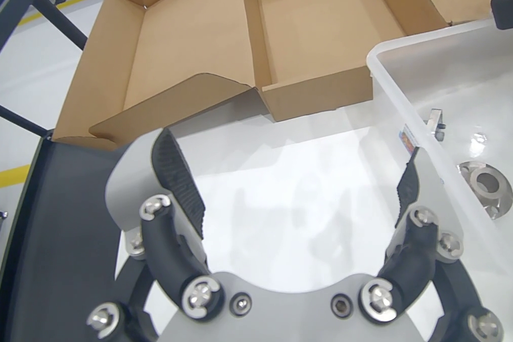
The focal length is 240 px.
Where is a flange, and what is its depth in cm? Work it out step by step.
Pixel: (485, 187)
Opposite edges: (473, 160), (507, 211)
Size in pixels = √((507 - 473)² + (211 - 160)²) = 61 px
True size ≈ 5.2 cm
Distance = focal length · true size / size in pixels = 240 · 5.2 / 61 = 20.5 cm
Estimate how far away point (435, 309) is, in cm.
19.2
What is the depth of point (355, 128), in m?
0.277
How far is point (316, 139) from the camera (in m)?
0.279
